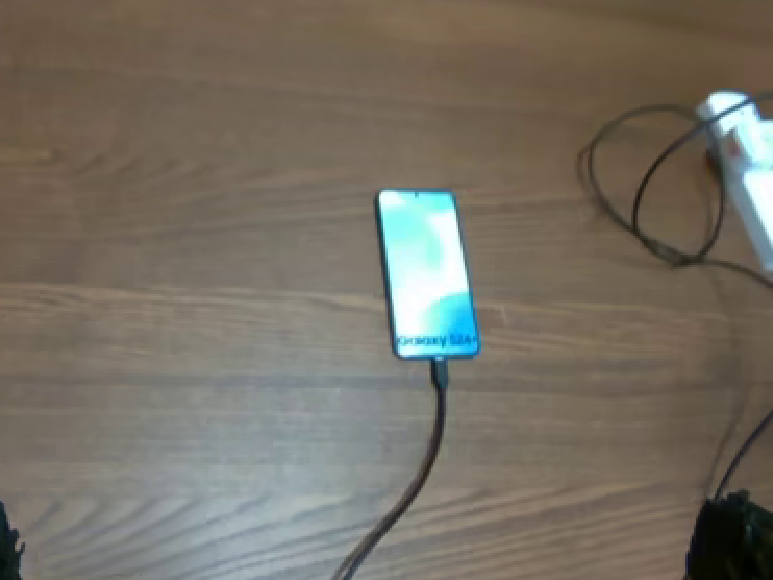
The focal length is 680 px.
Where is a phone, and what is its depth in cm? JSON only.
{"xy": [430, 299], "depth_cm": 58.3}
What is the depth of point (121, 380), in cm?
50.4
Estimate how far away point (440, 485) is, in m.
0.531
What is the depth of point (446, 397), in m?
0.559
